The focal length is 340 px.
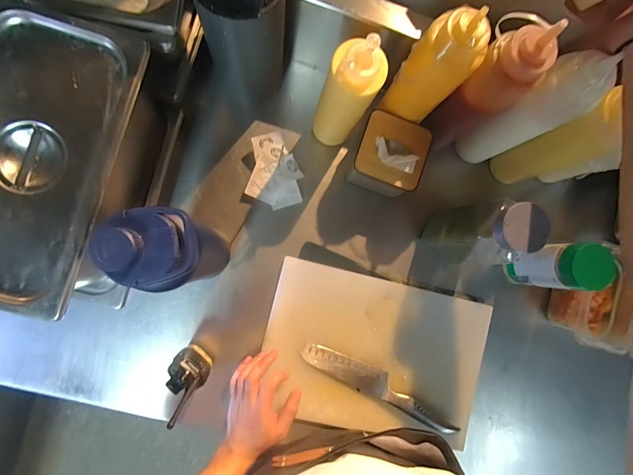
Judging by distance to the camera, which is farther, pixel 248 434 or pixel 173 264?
pixel 248 434

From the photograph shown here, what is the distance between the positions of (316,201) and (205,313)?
0.885 ft

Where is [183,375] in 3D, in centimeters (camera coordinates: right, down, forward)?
(-18.3, 18.9, 46.2)

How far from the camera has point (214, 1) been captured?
1.206 ft

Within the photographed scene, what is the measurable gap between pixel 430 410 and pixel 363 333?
0.597 ft

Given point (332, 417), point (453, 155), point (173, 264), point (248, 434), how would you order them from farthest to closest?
point (453, 155)
point (332, 417)
point (248, 434)
point (173, 264)

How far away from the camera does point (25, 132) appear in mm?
362

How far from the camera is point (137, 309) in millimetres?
553

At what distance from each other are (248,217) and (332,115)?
22.1cm

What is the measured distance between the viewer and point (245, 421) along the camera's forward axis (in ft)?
1.70

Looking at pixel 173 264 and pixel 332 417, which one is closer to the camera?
pixel 173 264

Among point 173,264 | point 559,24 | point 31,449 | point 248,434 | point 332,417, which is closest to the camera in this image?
point 173,264

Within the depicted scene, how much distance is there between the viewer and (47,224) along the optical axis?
0.36m

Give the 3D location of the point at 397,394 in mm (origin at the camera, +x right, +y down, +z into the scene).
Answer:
(139, 270, 579)

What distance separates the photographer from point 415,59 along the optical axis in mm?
446

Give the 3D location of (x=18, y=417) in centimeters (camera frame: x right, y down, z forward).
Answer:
(-114.7, 69.3, 129.2)

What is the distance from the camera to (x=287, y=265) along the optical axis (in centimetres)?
57.5

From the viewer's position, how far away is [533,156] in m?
0.57

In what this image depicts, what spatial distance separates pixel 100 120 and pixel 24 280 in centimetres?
18.9

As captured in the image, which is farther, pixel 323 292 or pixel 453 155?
pixel 453 155

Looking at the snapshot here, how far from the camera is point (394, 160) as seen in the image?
1.729ft

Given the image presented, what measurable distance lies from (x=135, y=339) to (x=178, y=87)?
40.3 centimetres

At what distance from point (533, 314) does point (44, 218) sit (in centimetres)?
77.0
